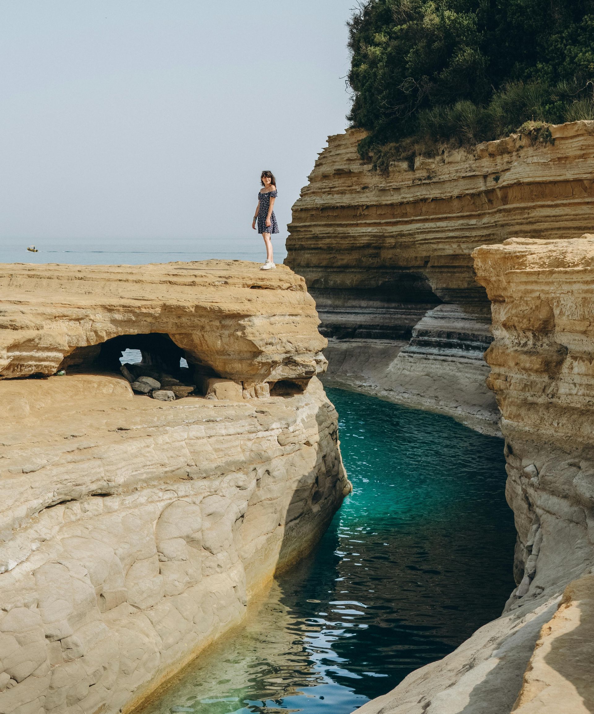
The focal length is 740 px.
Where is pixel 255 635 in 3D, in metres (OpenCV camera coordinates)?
(-0.50, 3.29, 8.76)

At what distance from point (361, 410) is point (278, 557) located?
1096cm

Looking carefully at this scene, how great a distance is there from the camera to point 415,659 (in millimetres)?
8508

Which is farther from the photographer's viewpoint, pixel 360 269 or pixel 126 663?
pixel 360 269

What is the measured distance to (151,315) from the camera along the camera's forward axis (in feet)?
34.0

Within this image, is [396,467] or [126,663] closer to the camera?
[126,663]

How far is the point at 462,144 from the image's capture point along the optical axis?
2225cm

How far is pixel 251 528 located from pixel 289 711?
9.06 ft

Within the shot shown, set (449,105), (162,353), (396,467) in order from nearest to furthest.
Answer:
(162,353) → (396,467) → (449,105)

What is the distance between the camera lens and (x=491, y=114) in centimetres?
2178

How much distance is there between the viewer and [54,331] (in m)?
9.40

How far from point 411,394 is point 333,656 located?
14772 millimetres

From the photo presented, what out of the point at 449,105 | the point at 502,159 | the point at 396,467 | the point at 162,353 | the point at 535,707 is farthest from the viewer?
the point at 449,105

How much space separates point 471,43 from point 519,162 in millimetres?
6559

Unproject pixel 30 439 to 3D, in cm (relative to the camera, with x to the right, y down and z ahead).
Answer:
(-287, 89, 799)

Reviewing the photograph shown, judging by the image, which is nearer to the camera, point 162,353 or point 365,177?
point 162,353

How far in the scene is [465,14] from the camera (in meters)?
24.0

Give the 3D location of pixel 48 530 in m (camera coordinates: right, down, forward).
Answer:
(-2.42, 1.68, 7.21)

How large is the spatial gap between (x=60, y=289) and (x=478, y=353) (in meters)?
14.4

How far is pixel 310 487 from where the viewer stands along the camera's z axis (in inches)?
443

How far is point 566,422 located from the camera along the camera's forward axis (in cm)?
930

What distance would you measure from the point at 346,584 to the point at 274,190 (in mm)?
6890

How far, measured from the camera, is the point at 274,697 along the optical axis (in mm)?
7664
